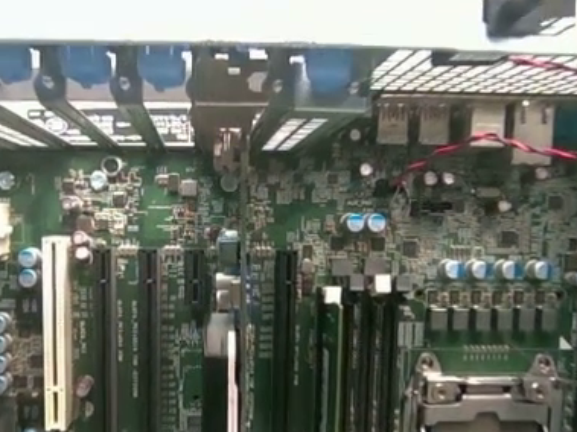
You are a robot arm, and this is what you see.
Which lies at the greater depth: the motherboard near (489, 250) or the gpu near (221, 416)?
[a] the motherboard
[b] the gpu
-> a
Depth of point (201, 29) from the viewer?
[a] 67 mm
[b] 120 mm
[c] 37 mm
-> b
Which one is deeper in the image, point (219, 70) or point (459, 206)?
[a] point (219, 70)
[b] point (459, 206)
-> b
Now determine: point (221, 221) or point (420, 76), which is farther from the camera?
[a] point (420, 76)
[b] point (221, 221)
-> b
